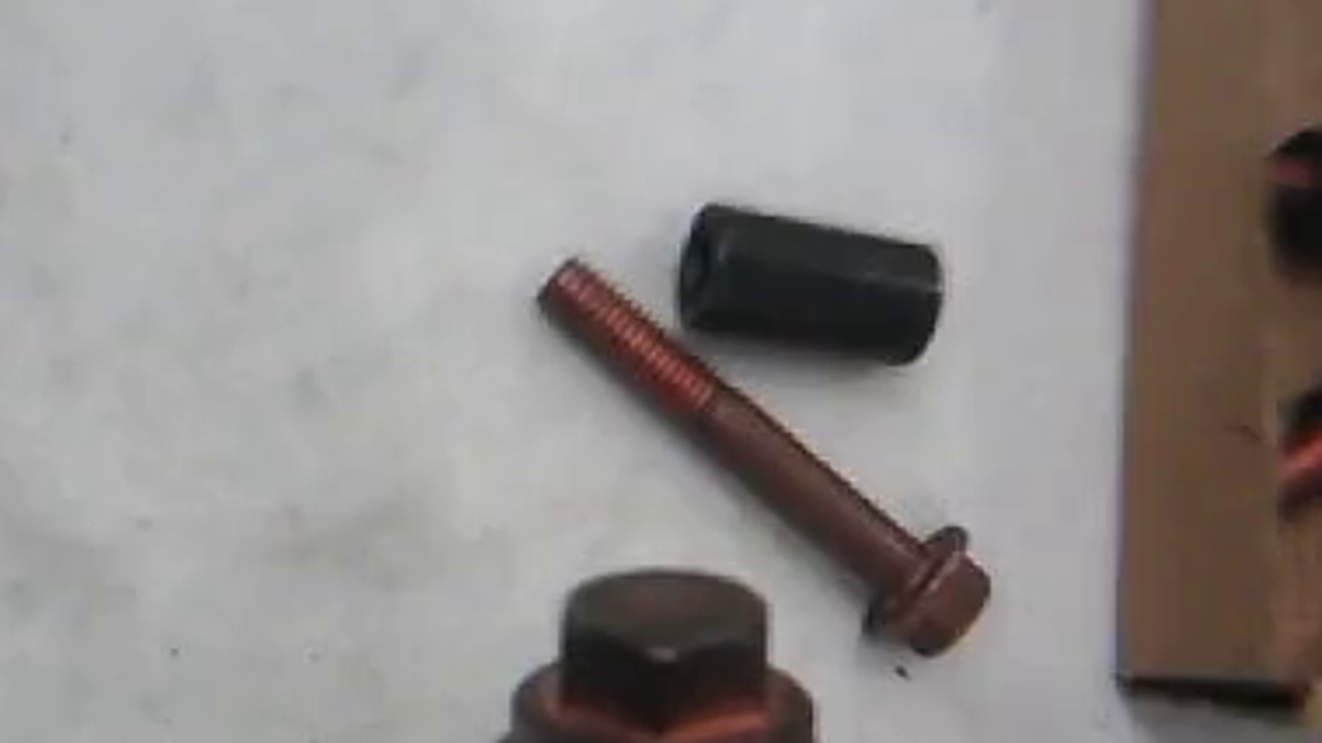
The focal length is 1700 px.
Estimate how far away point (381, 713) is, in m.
0.219
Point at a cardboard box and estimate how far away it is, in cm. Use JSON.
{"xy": [1215, 329], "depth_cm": 23.8}
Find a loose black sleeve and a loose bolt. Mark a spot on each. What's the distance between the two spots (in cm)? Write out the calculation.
Loose black sleeve: at (810, 280), depth ≈ 22.9 cm
Loose bolt: at (751, 455), depth ≈ 23.0 cm
Gap in the image plane ≈ 2.5 cm
Depth gap = 23.0 - 22.9 = 0.1 cm
Total distance = sqrt(gap in the image plane^2 + depth gap^2) = sqrt(2.5^2 + 0.1^2) = 2.5 cm
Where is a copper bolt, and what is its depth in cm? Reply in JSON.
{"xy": [667, 647], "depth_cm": 10.2}
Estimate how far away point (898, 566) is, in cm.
23.4
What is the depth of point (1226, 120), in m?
0.241
